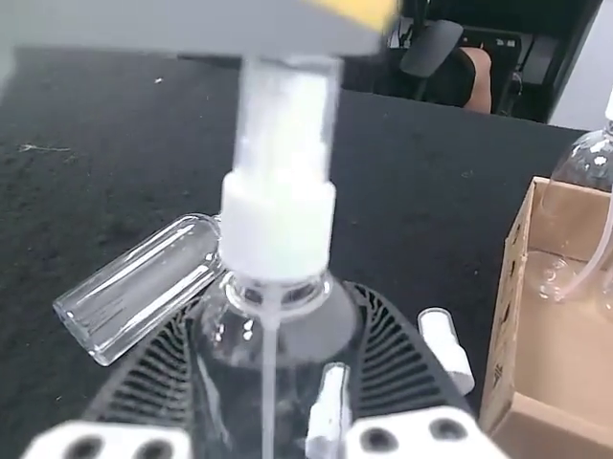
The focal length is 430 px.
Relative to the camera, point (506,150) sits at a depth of 0.363 m.
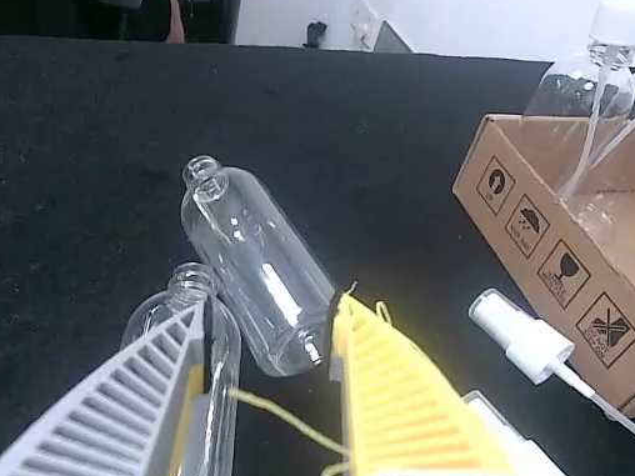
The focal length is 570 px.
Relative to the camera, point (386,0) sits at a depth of 1.482 m.
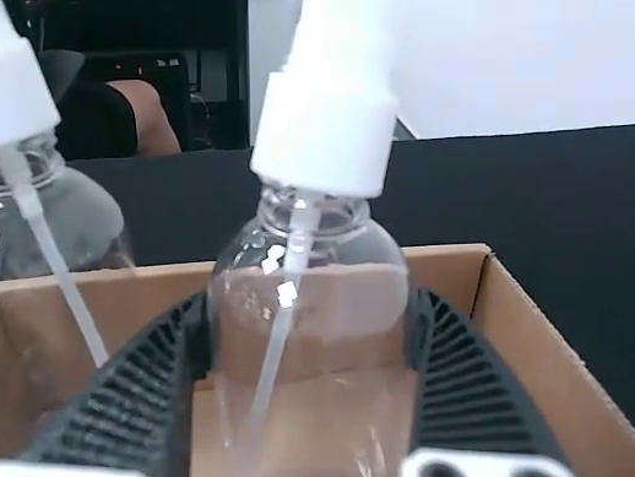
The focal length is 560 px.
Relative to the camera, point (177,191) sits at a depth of 0.328 m.
